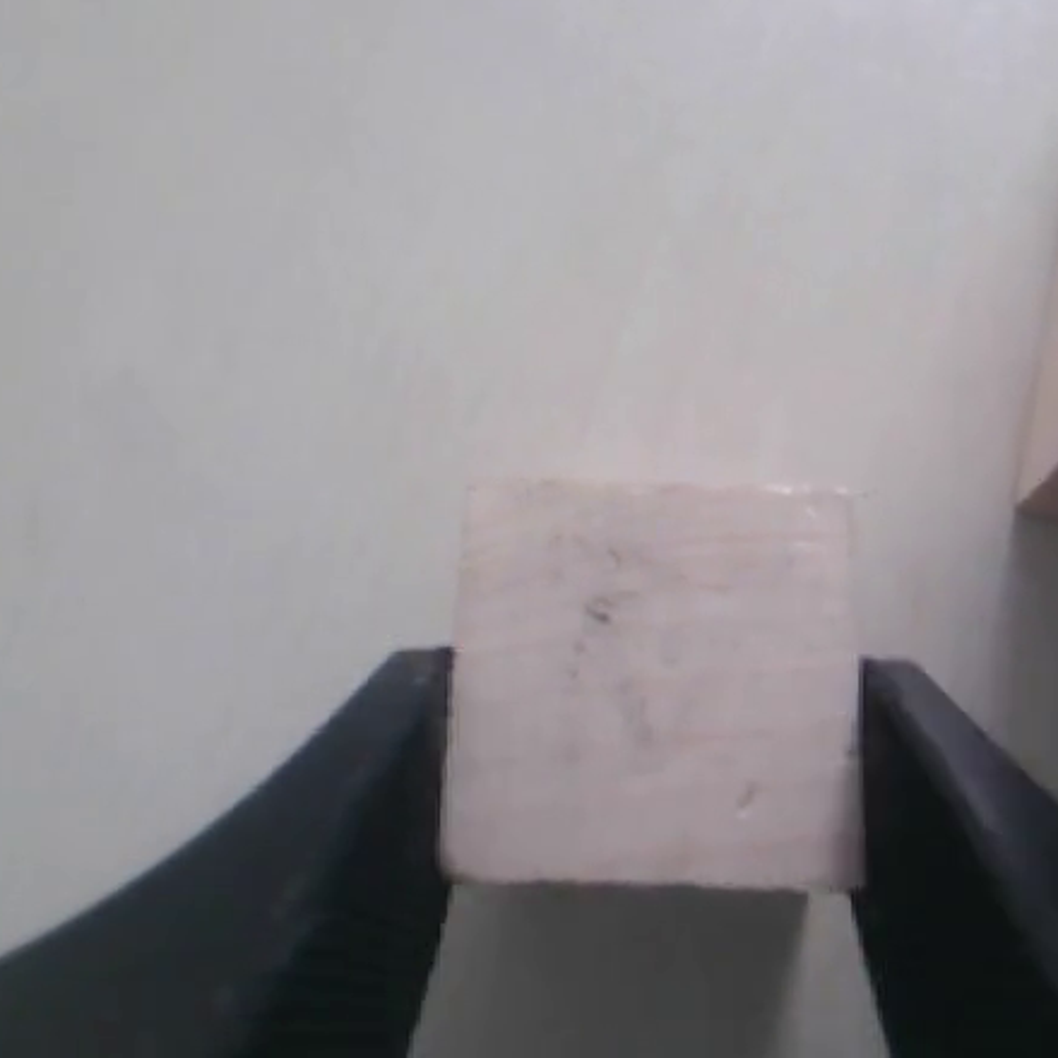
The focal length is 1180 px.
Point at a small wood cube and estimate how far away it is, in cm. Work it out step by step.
Position in the image: (652, 710)
Edge pixels: (453, 679), (857, 690)
Size in the image = √((857 − 453)² + (690 − 679)²) = 404 px
Actual size ≈ 3.9 cm
Distance = focal length × actual size ÷ size in the image = 1180 × 3.9 ÷ 404 = 11.4 cm
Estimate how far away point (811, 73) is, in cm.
18.8
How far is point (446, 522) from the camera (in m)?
0.164
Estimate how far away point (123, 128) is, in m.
0.188
